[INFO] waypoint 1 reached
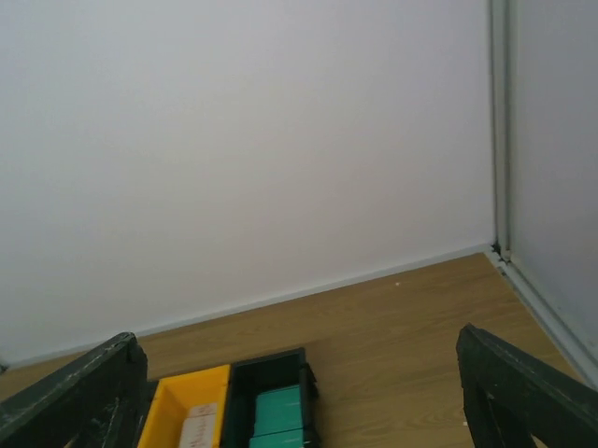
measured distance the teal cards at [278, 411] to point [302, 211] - 33.2 centimeters
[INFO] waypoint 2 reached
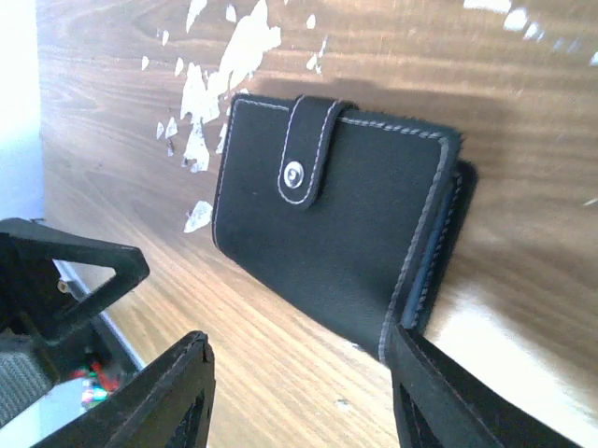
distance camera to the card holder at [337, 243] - 12.3 centimeters
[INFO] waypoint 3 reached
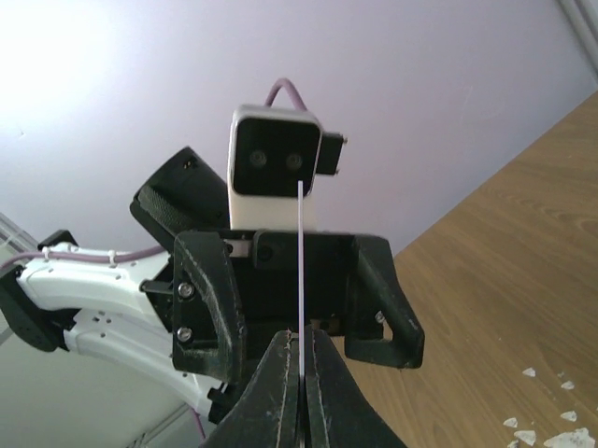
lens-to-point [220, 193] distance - 25.9 centimeters
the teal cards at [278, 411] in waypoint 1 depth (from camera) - 53.5 centimeters
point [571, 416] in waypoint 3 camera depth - 29.7 centimeters
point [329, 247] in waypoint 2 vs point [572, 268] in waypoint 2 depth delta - 3.2 centimeters
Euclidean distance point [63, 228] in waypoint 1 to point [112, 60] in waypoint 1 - 33.0 centimeters
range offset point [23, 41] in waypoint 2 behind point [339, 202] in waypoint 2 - 36.8 centimeters
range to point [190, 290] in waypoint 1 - 76.3 centimeters
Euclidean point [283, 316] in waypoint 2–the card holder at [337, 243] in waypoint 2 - 6.8 centimeters
